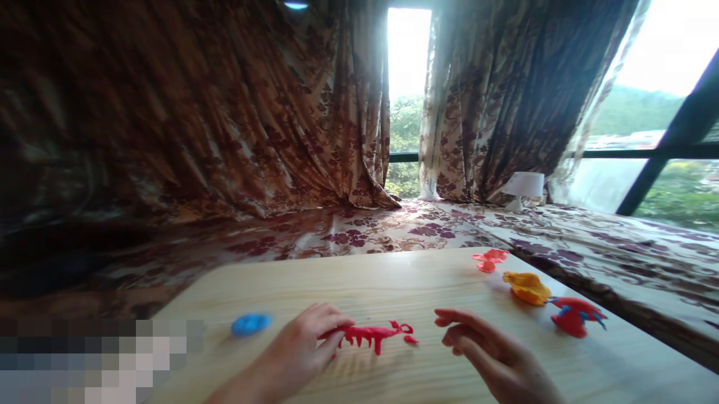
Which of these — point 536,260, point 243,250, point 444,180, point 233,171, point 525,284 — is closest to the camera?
point 525,284

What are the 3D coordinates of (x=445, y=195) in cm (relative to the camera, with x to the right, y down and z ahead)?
(69.7, -9.8, 151.8)

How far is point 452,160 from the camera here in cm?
136.3

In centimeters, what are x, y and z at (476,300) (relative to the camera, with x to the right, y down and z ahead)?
(20.9, 23.7, 33.1)

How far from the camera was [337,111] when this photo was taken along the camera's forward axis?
122.7cm

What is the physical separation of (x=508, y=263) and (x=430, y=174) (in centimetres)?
123.7

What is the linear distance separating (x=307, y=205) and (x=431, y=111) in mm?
1332

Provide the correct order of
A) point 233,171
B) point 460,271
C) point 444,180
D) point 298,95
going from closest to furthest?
point 460,271 < point 298,95 < point 233,171 < point 444,180

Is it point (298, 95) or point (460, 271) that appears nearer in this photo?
point (460, 271)

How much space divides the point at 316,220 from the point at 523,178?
133.9 centimetres

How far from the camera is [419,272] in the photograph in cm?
41.1

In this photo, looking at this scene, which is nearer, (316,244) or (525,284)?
(525,284)

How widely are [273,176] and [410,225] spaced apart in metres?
1.084

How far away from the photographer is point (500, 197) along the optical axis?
4.427ft

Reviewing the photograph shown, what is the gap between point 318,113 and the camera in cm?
116.3

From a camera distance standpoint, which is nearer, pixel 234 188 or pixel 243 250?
pixel 243 250

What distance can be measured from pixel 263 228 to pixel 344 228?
0.480 m

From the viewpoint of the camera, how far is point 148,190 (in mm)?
1190

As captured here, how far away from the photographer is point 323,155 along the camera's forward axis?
1349 millimetres

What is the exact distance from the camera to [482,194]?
153.5 cm

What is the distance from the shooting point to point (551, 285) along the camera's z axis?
37.3cm

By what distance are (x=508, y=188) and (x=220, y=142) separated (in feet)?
6.201

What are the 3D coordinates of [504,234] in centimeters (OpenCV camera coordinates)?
(68.9, 19.8, 87.4)
